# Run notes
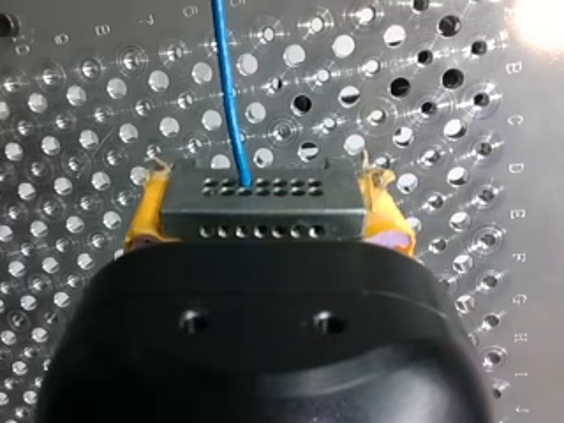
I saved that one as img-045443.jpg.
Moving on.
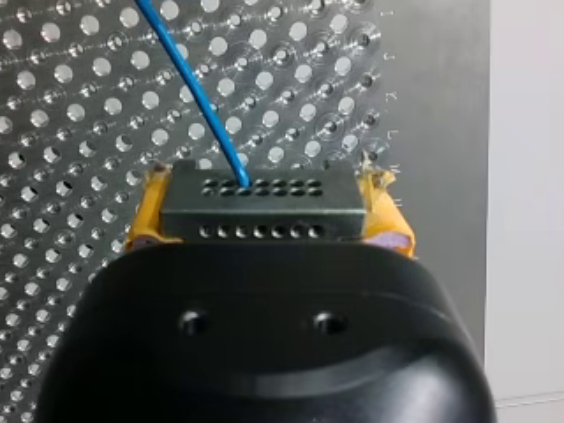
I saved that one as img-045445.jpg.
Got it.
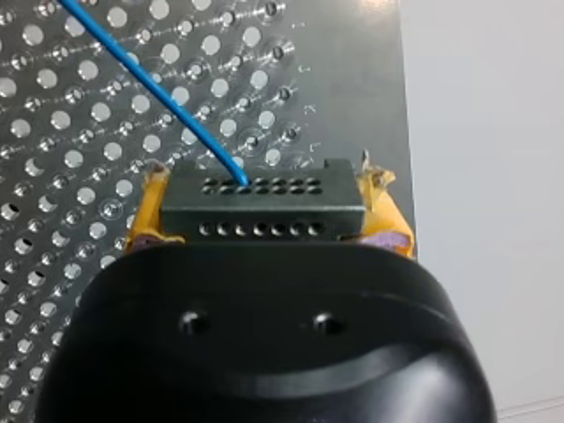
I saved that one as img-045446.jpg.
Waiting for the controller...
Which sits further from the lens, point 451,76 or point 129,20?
point 451,76
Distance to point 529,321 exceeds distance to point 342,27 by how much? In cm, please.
31.1 centimeters
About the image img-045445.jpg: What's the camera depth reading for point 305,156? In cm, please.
29.0 centimeters
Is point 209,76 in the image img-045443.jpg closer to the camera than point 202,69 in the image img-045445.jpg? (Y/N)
Y
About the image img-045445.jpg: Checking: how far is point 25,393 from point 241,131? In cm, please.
23.7 centimeters
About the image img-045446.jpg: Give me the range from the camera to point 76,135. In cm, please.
26.0 centimeters
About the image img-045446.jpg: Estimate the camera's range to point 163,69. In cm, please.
25.5 centimeters
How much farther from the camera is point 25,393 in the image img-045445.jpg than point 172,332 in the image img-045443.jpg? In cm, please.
27.5 centimeters
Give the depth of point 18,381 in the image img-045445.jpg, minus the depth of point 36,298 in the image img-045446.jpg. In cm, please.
5.8 centimeters
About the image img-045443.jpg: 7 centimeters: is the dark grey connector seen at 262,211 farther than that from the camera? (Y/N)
Y
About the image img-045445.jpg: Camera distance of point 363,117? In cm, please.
28.3 centimeters
